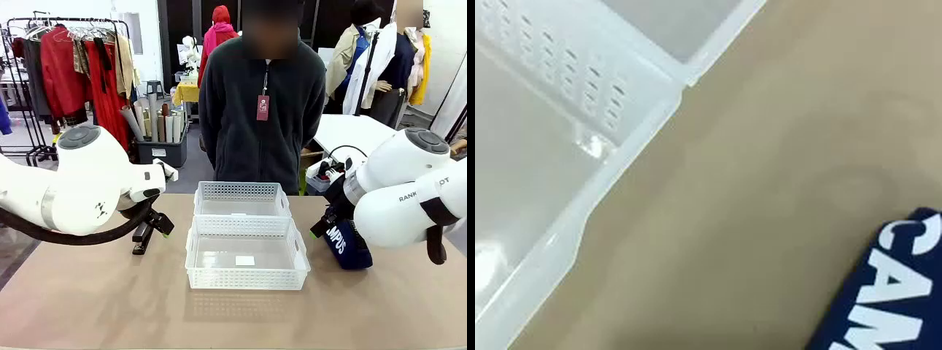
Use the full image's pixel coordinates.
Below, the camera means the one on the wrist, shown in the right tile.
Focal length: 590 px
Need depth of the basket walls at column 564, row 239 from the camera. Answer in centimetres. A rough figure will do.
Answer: From where the picture was taken, the basket walls at column 564, row 239 is about 18 cm away.
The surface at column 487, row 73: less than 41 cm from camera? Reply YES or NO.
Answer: YES
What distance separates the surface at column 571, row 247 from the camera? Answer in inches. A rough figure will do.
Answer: Along the camera's viewing axis, the surface at column 571, row 247 is 7 in out.
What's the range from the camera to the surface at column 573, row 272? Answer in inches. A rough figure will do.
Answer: The range from the camera to the surface at column 573, row 272 is 10 in.
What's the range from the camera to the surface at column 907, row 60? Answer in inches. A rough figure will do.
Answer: The surface at column 907, row 60 is at a depth of 12 in.
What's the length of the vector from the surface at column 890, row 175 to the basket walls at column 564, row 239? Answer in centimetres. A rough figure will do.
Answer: Measured point to point, the surface at column 890, row 175 and the basket walls at column 564, row 239 are 18 cm apart.
